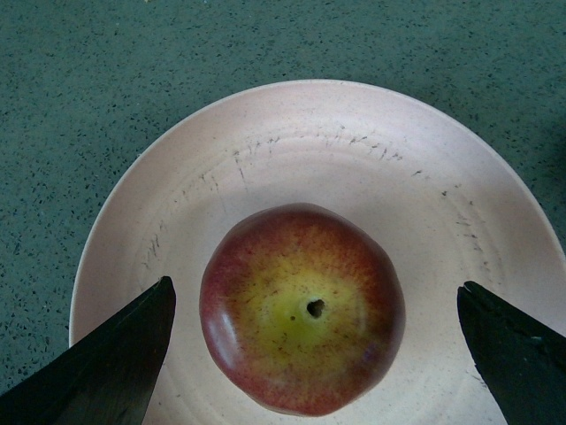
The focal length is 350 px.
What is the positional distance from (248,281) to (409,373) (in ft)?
0.339

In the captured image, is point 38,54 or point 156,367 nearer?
point 156,367

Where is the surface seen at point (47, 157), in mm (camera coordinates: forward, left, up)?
(225, 151, 39)

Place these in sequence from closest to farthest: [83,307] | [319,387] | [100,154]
1. [319,387]
2. [83,307]
3. [100,154]

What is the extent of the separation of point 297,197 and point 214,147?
0.055 metres

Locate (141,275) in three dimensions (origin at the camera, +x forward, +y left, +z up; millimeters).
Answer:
(185, 74, -30)

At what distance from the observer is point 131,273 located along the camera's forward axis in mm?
183

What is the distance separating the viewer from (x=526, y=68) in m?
0.226

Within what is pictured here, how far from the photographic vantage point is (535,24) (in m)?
0.238

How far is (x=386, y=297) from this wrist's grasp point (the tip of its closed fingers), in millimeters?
26

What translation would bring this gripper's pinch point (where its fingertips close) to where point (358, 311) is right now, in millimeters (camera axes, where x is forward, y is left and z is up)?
(5, -14, -7)

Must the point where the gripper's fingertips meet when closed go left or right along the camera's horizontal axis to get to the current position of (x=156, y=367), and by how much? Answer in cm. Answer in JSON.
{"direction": "left", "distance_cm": 4.1}

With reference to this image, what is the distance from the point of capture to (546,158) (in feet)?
0.663

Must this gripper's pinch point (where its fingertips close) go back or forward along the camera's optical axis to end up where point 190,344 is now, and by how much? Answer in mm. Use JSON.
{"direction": "forward", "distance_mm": 73}

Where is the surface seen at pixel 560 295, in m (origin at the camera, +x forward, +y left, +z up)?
(0.150, -0.119, -0.033)

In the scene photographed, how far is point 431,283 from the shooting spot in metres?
0.179

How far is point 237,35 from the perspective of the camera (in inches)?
9.87

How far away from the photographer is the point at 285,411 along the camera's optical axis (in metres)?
0.109

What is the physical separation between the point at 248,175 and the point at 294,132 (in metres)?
0.037

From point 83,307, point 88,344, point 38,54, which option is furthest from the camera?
point 38,54

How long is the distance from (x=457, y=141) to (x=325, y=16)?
14.0cm

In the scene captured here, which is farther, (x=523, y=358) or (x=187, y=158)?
(x=187, y=158)

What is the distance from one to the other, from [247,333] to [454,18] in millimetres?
258

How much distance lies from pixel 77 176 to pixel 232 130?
103mm

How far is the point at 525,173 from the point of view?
200 millimetres

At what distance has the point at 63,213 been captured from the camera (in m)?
0.210
